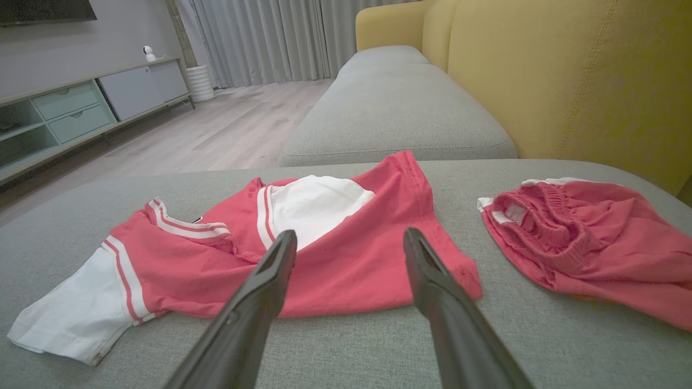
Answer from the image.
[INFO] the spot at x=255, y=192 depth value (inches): 13.1
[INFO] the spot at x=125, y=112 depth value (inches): 79.8
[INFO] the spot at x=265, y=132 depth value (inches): 73.1
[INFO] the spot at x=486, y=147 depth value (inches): 22.0
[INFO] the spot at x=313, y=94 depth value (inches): 106.3
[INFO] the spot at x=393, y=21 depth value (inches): 89.9
